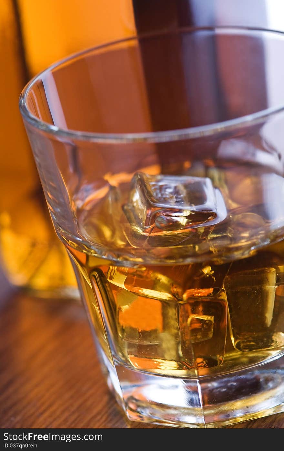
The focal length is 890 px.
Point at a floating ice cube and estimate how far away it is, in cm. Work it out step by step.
Location: (170, 203)
Edge pixels: (123, 207), (221, 196)
Span in pixels = sqrt((221 - 123)**2 + (207 - 196)**2) = 99 px
Actual span ~ 2.8 cm
Distance = focal length * actual span / span in pixels = 890 * 2.8 / 99 = 25.2 cm
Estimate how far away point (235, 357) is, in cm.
22.8
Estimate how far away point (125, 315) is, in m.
0.229
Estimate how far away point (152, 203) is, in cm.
25.2
